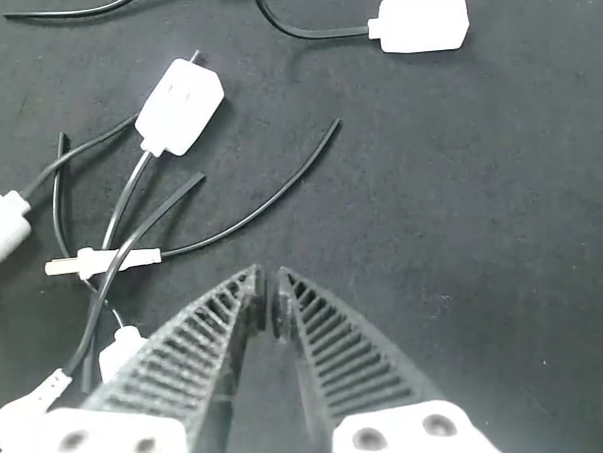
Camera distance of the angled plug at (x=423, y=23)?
10.2 inches
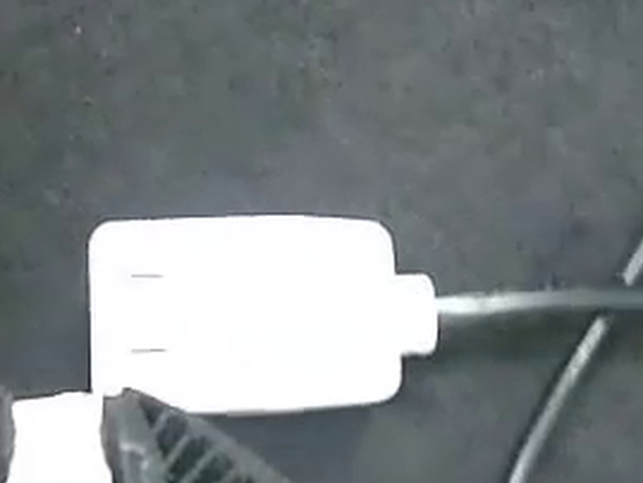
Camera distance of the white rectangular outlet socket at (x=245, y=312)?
6.8 inches
